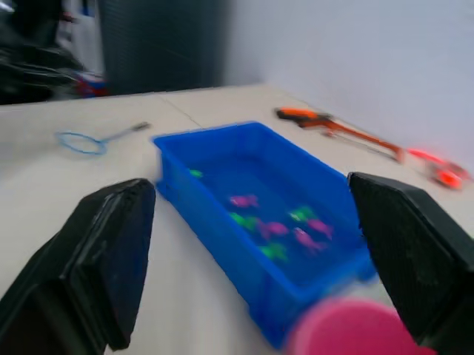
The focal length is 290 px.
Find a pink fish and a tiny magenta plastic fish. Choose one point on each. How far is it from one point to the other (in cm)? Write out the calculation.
Pink fish: at (316, 225), depth ≈ 36.0 cm
Tiny magenta plastic fish: at (301, 236), depth ≈ 34.1 cm
Difference in the image plane ≈ 2.4 cm
Depth difference = 36.0 − 34.1 = 1.9 cm
Straight-line distance = √(difference in the image plane² + depth difference²) = √(2.4² + 1.9²) = 3.1 cm
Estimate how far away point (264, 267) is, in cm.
23.4
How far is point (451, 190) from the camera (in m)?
0.545
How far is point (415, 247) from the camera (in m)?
0.065
